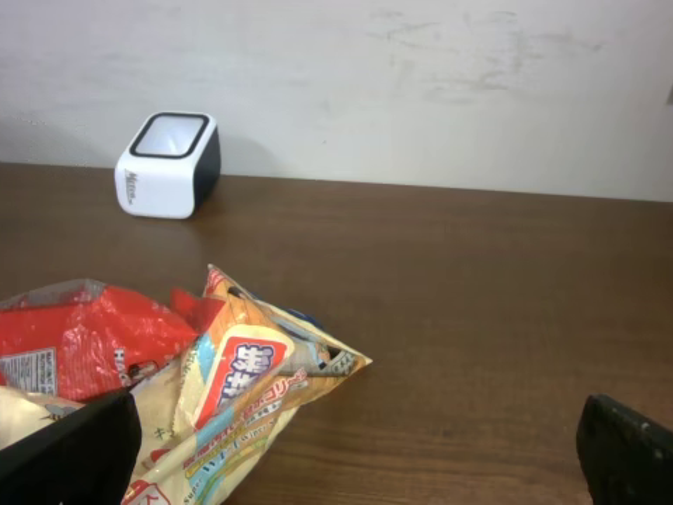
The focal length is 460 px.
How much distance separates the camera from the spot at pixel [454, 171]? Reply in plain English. 0.599 m.
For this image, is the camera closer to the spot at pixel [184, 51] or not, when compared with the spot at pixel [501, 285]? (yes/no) No
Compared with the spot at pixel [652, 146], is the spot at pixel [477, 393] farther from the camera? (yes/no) No
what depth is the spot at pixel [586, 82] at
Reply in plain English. About 0.523 m from the camera.
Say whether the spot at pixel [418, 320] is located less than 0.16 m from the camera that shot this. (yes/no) No
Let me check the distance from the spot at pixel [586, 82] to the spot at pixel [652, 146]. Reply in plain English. Around 0.126 m.
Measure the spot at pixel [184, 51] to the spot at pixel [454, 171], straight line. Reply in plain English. It comes to 0.373 m.
